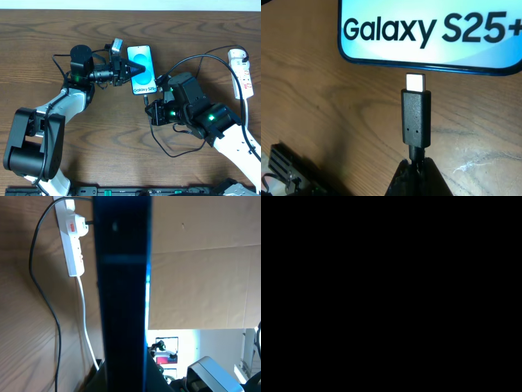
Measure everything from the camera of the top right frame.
The surface at (380, 11) has a depth from the camera of 3.2 in.
Between the surface at (479, 167) and the charger at (415, 117), the object deeper in the scene is the surface at (479, 167).
Out of the surface at (444, 143) and the surface at (333, 146), the one further from the camera is the surface at (333, 146).
Comparing the surface at (457, 138) and the surface at (417, 138), the smaller distance from the camera belongs to the surface at (417, 138).
The segment joining the charger at (415, 117) and the surface at (380, 11) has a length of 1.7 in.
The depth of the surface at (356, 187) is 15.0 in.
The straight-line distance between the surface at (457, 138) and the surface at (444, 143) is 0.8 in.
In the real scene, the surface at (479, 167) and the surface at (333, 146) are separated by 11.1 in, point to point.
